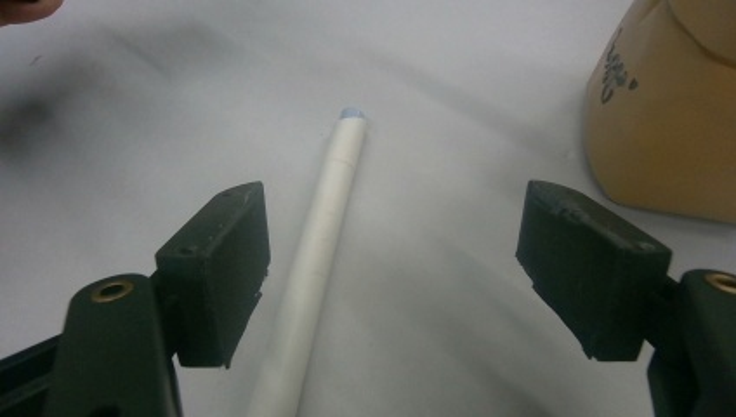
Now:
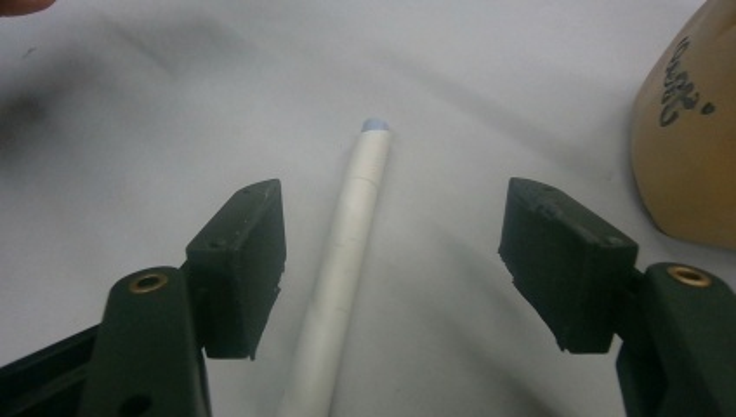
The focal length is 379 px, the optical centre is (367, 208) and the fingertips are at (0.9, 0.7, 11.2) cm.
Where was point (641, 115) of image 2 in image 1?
[590, 96]
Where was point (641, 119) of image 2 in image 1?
[590, 99]
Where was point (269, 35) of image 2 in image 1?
[256, 36]
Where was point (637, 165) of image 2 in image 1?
[589, 142]
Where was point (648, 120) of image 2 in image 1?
[594, 100]
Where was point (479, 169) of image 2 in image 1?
[450, 152]
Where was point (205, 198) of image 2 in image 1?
[198, 186]
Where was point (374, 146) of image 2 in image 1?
[350, 132]
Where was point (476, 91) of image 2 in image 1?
[448, 82]
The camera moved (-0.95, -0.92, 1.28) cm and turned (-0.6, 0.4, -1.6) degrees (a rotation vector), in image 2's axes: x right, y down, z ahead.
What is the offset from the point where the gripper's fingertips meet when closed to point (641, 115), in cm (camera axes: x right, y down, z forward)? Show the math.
Match in image 1: (590, 96)
Lens distortion: small
Corrected for the turn = (590, 96) rotated by (0.6, -0.4, 1.6) degrees = (590, 98)
Disparity in x = 590 − 641 = -51 px
Pixels from centre = 590 − 367 = 223 px
Depth = (focal length × move right − pixels from centre × move ahead) ÷ disparity = (379 × (-0.95) − 223 × 1.28) ÷ (-51) = (-360.05 − 285.44) ÷ (-51) = -645.49 ÷ (-51) = 12.7 cm
Right of the camera = (x − centre x) × depth ÷ focal length = (641 − 367) × 12.7 ÷ 379 = 9.2 cm
Down from the camera = (y − centre y) × depth ÷ focal length = (115 − 208) × 12.7 ÷ 379 = -3.1 cm
From the fingertips = (right, down, depth) − fingertips = (9.2, -3.1, 12.7) − (0.9, 0.7, 11.2) = (8.3, -3.8, 1.5) cm
Between the fingers? no
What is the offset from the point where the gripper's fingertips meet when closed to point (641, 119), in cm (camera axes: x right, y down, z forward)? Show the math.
Match in image 1: (590, 99)
Lens distortion: small
Corrected for the turn = (590, 99) rotated by (0.6, -0.4, 1.6) degrees = (590, 101)
Disparity in x = 590 − 641 = -51 px
Pixels from centre = 590 − 367 = 223 px
Depth = (focal length × move right − pixels from centre × move ahead) ÷ disparity = (379 × (-0.95) − 223 × 1.28) ÷ (-51) = (-360.05 − 285.44) ÷ (-51) = -645.49 ÷ (-51) = 12.7 cm
Right of the camera = (x − centre x) × depth ÷ focal length = (641 − 367) × 12.7 ÷ 379 = 9.2 cm
Down from the camera = (y − centre y) × depth ÷ focal length = (119 − 208) × 12.7 ÷ 379 = -3.0 cm
From the fingertips = (right, down, depth) − fingertips = (9.2, -3.0, 12.7) − (0.9, 0.7, 11.2) = (8.3, -3.7, 1.5) cm
Between the fingers? no
